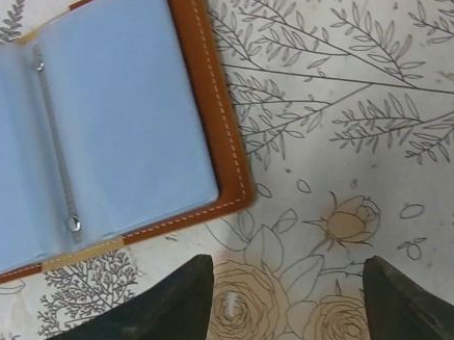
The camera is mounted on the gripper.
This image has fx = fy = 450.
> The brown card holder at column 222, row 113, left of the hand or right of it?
Left
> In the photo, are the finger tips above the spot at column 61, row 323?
Yes
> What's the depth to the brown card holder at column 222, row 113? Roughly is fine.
Approx. 169 millimetres
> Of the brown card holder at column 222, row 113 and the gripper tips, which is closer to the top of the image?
The brown card holder at column 222, row 113
